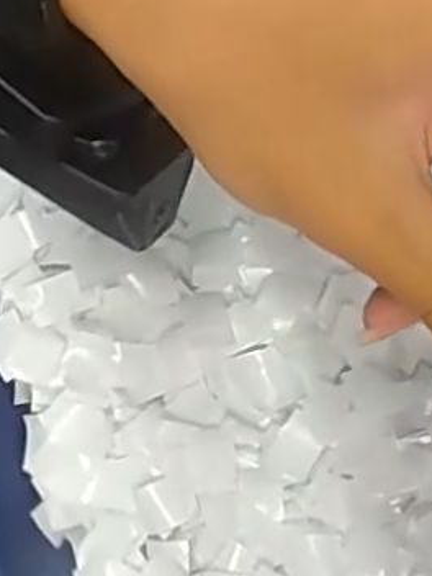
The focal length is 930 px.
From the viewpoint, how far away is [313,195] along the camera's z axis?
0.571ft

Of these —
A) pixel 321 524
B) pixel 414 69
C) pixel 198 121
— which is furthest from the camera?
pixel 321 524

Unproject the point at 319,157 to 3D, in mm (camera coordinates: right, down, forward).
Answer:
(19, -24, 169)

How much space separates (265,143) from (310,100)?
0.013 m

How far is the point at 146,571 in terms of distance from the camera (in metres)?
0.316

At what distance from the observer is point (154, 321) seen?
1.074 ft

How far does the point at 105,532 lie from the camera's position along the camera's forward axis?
317mm

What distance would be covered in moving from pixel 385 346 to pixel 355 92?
0.587ft

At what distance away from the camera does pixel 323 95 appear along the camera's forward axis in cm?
16.4

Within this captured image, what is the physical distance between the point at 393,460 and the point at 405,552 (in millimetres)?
28

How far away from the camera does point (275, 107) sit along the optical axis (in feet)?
0.552

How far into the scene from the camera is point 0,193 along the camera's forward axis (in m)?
0.338

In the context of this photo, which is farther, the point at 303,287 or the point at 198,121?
the point at 303,287

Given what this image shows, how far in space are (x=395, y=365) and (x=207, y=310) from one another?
6.8 cm

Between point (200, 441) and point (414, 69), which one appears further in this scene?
point (200, 441)

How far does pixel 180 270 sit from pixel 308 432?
0.230 feet

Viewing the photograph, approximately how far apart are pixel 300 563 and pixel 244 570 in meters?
0.018

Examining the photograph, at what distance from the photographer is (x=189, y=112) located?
0.584ft

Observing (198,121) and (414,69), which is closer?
(414,69)

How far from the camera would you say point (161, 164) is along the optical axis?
0.745 feet

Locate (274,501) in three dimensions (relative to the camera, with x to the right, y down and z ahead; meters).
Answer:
(0.019, 0.070, 0.318)

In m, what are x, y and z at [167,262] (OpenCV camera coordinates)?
(-0.017, -0.009, 0.330)

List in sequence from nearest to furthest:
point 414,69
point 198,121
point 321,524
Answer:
1. point 414,69
2. point 198,121
3. point 321,524
